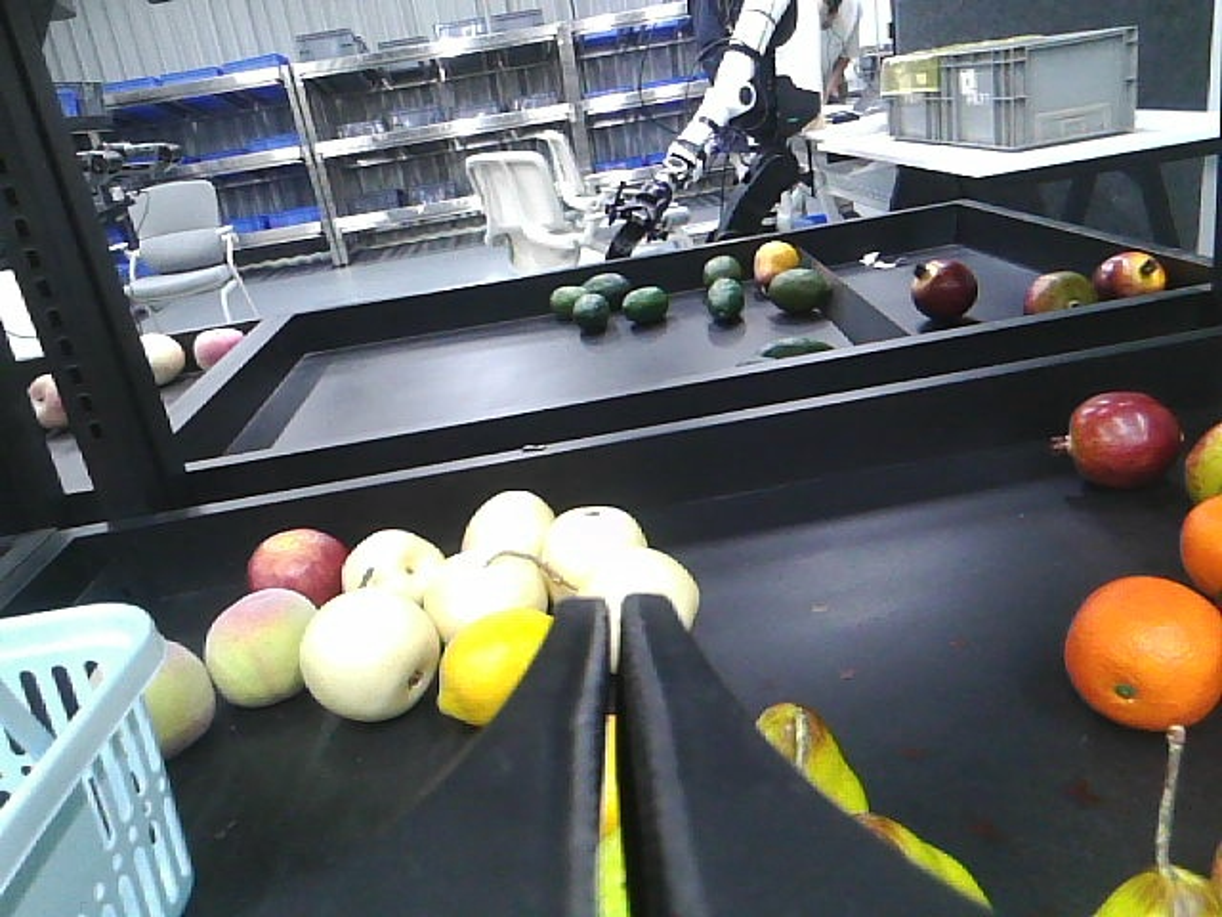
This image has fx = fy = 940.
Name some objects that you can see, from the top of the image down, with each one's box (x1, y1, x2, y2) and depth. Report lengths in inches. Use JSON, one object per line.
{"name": "gray plastic crate", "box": [882, 27, 1138, 149], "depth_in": 81.3}
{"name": "red apple", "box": [1092, 250, 1167, 300], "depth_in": 42.5}
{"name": "red apple", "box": [911, 260, 978, 321], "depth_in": 47.0}
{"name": "green avocado", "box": [768, 267, 832, 315], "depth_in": 53.1}
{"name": "green avocado", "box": [582, 271, 632, 311], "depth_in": 60.6}
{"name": "green avocado", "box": [705, 277, 745, 325], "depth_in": 54.5}
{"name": "green avocado", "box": [622, 287, 670, 325], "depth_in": 56.5}
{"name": "red apple", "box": [1050, 392, 1184, 489], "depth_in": 28.6}
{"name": "orange fruit", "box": [1180, 495, 1222, 602], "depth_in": 23.0}
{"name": "red apple", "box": [246, 527, 349, 606], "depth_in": 28.6}
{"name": "orange fruit", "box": [1064, 575, 1222, 732], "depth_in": 18.8}
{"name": "white plastic basket", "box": [0, 604, 193, 917], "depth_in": 16.1}
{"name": "yellow lemon", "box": [437, 608, 552, 726], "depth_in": 22.6}

